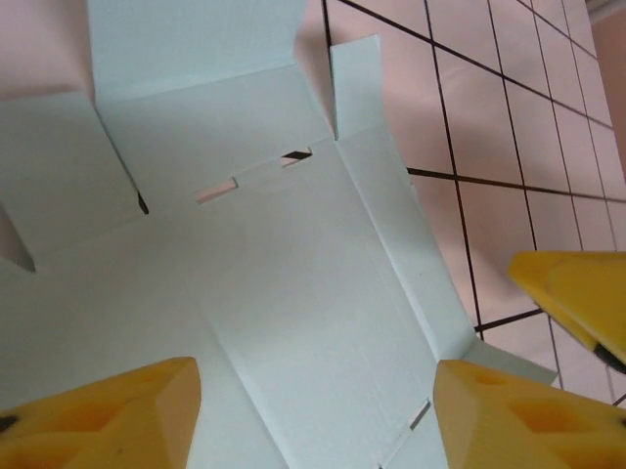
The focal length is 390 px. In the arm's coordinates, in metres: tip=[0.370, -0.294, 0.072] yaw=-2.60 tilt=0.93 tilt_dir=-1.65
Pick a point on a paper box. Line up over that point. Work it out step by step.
Paper box: pixel (265, 283)
Going straight down, the gripper lands at: (211, 363)
Offset right in the picture ≈ 0.021 m
Offset up in the picture ≈ 0.031 m
Picture right, in the arm's axes = (cos(yaw), sin(yaw)) = (cos(-2.60), sin(-2.60)) = (-0.857, -0.516)
Picture up, in the arm's axes = (-sin(yaw), cos(yaw)) = (0.516, -0.857)
Move = offset right · picture right + offset up · picture up = 0.021 · (-0.857, -0.516) + 0.031 · (0.516, -0.857) = (-0.002, -0.037) m
Target = tip + move = (0.370, -0.294) + (-0.002, -0.037) = (0.368, -0.331) m
Length of the move = √((-0.002)² + (-0.037)²) = 0.037 m
Lined up already (within 0.02 m)? 0.037 ≥ 0.02, so no
